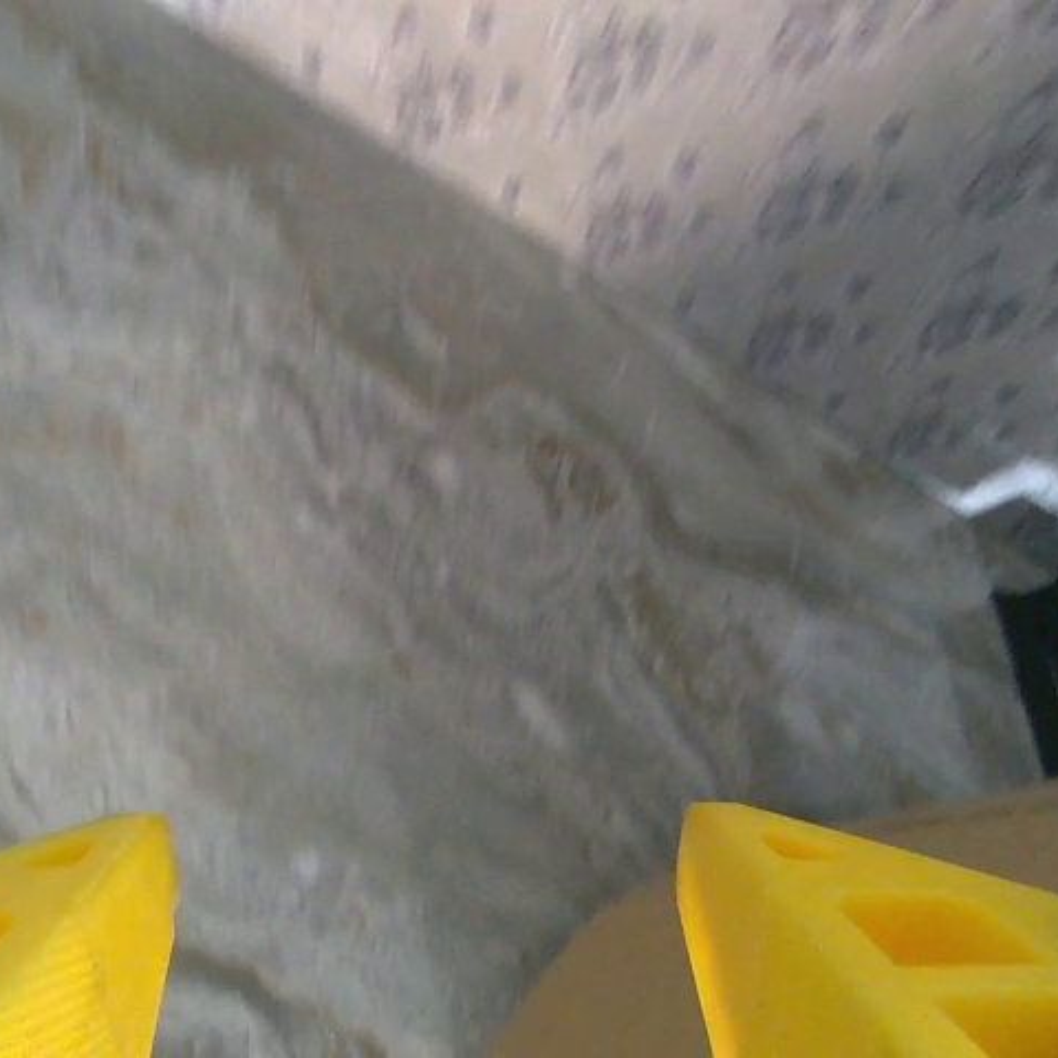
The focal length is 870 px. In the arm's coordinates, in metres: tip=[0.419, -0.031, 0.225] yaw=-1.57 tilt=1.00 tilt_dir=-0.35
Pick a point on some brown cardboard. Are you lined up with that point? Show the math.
Brown cardboard: pixel (616, 979)
Spot straight below the gripper: (100, 919)
Offset right in the image: about 0.161 m
Offset up in the image: about -0.016 m
Image right, in the arm's axes = (cos(yaw), sin(yaw)) = (cos(-1.57), sin(-1.57)) = (0.001, -1.000)
Image up, in the arm's axes = (-sin(yaw), cos(yaw)) = (1.000, 0.001)
Move = offset right * image right + offset up * image up = 0.161 * (0.001, -1.000) + (-0.016) * (1.000, 0.001) = (-0.016, -0.161) m
Goal = tip + move = (0.419, -0.031) + (-0.016, -0.161) = (0.403, -0.192) m
Length of the move = sqrt((-0.016)^2 + (-0.161)^2) = 0.162 m
Lined up (within 0.02 m)? 0.162 >= 0.02, so no
